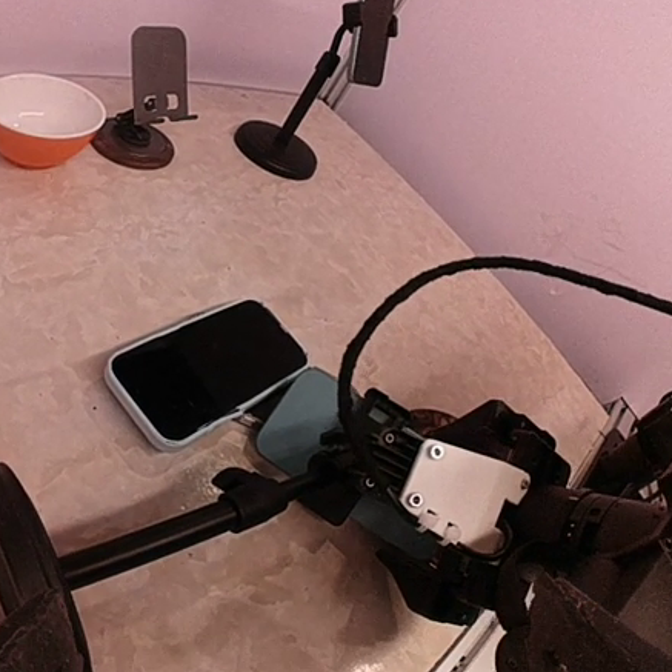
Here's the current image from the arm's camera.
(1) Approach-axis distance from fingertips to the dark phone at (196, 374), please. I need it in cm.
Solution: Around 25.1 cm to go.
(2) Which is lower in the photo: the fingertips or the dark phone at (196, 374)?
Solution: The fingertips are lower in the photo.
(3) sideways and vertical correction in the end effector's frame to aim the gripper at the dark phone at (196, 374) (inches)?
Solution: Go 2.6 in left and 3.2 in down.
